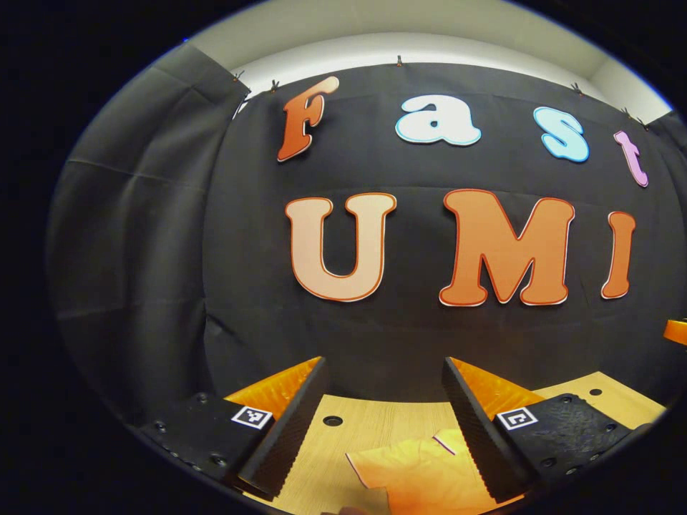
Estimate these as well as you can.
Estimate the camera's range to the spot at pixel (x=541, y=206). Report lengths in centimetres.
about 35.1 cm

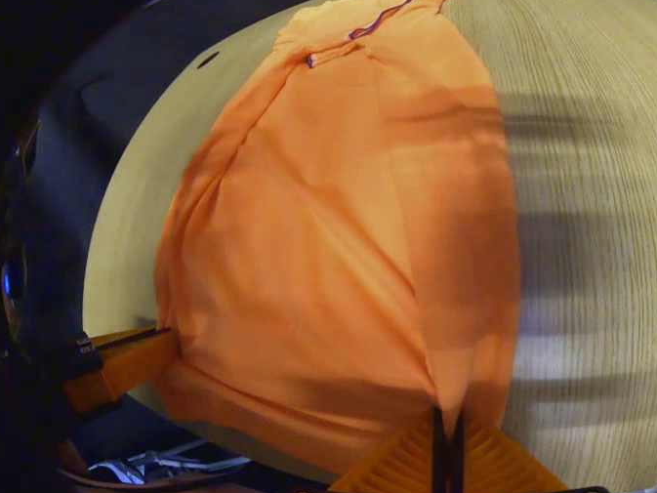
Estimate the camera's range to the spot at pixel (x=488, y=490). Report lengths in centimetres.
about 5.8 cm

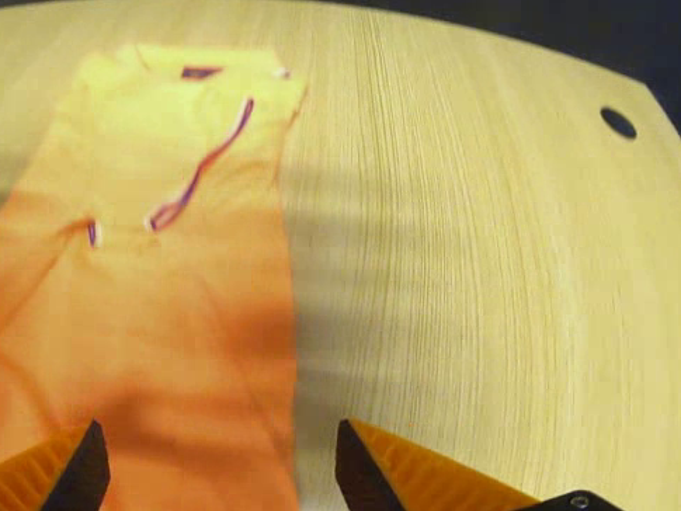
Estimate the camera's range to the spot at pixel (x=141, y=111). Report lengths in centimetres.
about 33.7 cm

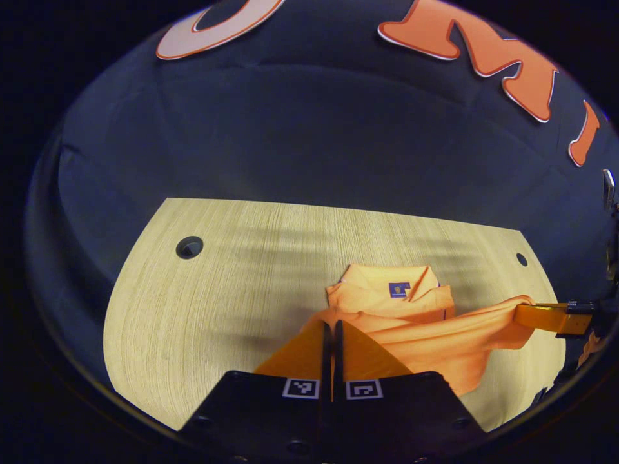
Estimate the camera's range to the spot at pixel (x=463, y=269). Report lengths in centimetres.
about 33.6 cm

